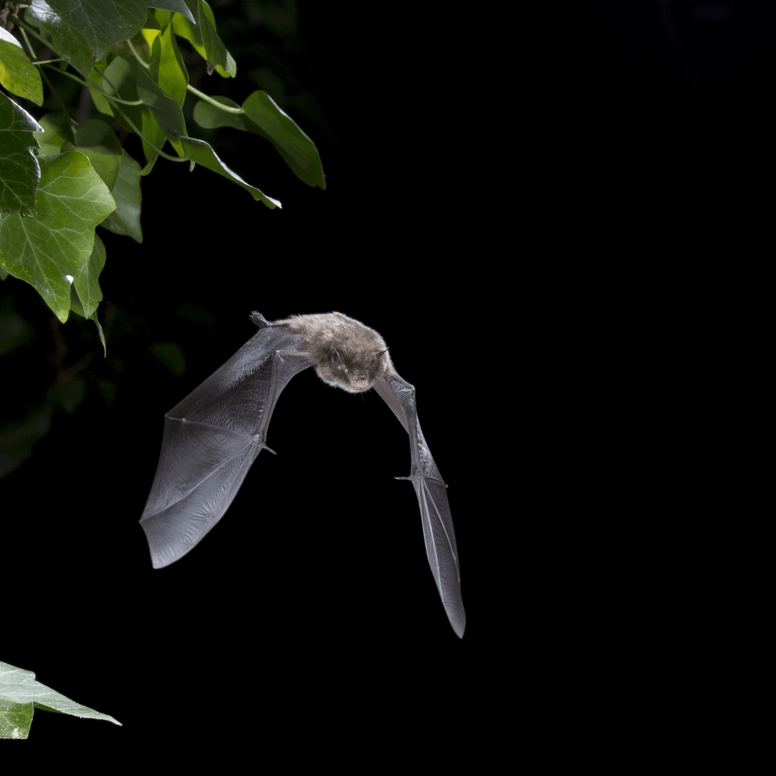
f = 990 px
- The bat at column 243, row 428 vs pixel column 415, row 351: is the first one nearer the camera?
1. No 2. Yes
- 2
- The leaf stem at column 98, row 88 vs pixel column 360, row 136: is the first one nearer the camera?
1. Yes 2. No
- 1
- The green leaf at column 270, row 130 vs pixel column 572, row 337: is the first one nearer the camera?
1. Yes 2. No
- 1
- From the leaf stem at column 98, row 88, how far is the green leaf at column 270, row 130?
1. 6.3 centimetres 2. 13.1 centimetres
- 1
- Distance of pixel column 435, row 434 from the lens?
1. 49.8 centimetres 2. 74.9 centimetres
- 1
